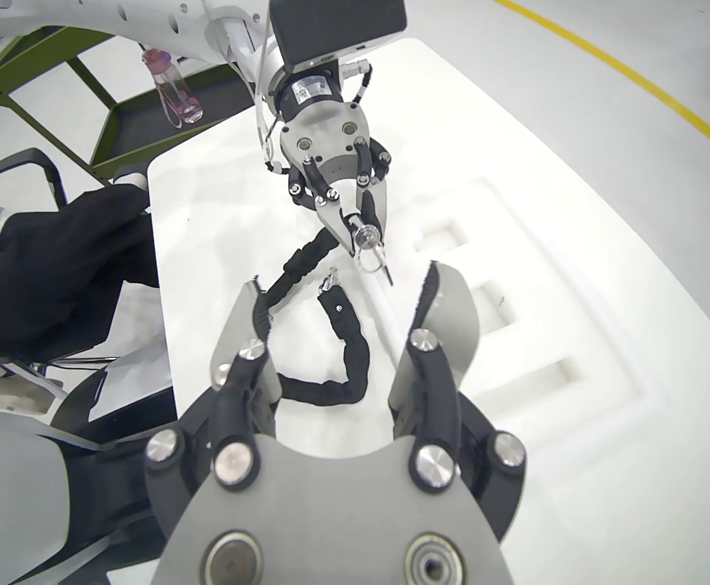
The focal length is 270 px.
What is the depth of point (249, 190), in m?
0.427
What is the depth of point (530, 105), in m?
1.149
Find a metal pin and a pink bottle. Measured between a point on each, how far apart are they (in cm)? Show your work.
Metal pin: pixel (332, 278), depth ≈ 34.3 cm
Pink bottle: pixel (171, 88), depth ≈ 76.2 cm
Gap in the image plane ≈ 78.7 cm
Depth gap = 76.2 - 34.3 = 41.9 cm
Straight-line distance = sqrt(gap in the image plane^2 + depth gap^2) = sqrt(78.7^2 + 41.9^2) = 89.2 cm
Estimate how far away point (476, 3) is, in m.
1.520
